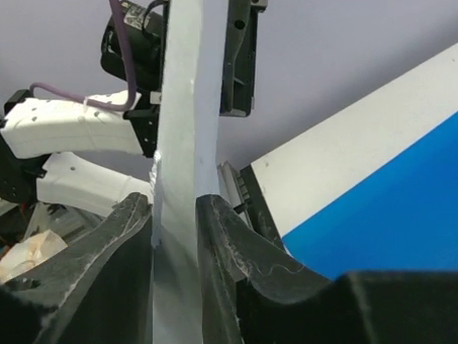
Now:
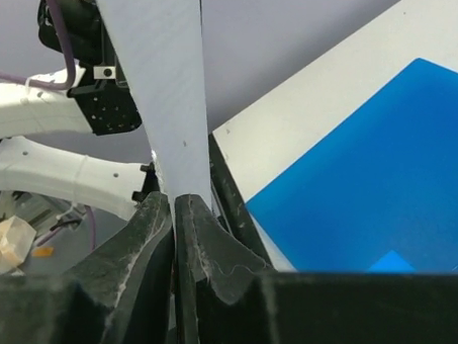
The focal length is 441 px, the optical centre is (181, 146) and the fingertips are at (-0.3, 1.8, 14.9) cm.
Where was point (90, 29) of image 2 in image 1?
[149, 57]
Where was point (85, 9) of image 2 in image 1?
[145, 39]
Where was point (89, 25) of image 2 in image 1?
[148, 53]
